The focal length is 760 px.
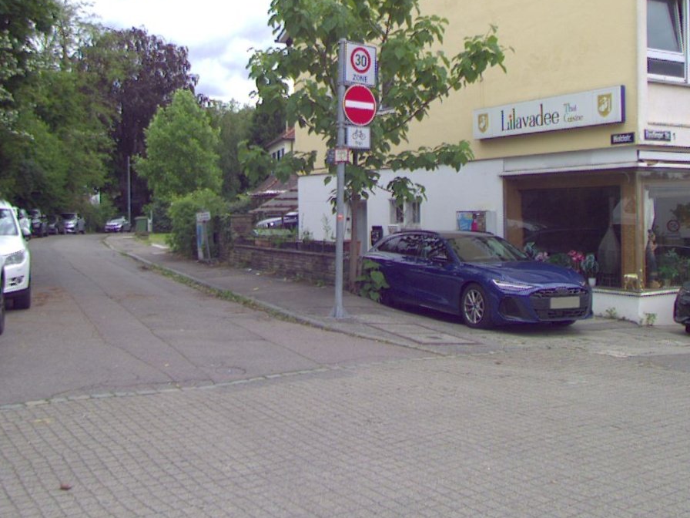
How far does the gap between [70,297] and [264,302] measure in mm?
3360

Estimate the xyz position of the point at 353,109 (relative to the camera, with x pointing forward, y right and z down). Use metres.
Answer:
(11.30, 0.11, -2.13)

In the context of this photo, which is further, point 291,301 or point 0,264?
point 291,301

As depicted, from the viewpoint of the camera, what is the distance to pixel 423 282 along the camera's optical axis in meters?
13.1

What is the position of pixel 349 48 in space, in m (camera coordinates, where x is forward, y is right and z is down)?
(11.27, 0.05, -3.01)

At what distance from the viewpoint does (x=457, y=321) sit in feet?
41.1

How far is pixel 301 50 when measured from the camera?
509 inches

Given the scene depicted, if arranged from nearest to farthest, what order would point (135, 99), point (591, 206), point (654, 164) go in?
point (654, 164) → point (591, 206) → point (135, 99)

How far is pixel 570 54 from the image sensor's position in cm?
1419

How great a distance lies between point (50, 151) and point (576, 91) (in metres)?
37.9

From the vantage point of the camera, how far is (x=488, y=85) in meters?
15.9

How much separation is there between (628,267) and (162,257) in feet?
46.0

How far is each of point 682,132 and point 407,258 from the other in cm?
523

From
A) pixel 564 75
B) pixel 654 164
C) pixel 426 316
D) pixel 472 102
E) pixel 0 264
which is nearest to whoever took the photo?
pixel 0 264

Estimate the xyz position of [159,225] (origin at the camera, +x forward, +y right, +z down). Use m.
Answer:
(44.18, -10.94, -1.91)

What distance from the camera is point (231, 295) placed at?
1387 cm

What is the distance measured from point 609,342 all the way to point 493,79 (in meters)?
6.83

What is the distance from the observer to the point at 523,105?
1497 cm

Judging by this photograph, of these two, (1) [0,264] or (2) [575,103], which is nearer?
(1) [0,264]

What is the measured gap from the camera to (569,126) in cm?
1433

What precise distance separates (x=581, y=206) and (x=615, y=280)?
184 inches

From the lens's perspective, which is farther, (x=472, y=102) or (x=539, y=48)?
(x=472, y=102)

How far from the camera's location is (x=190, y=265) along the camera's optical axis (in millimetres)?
19925
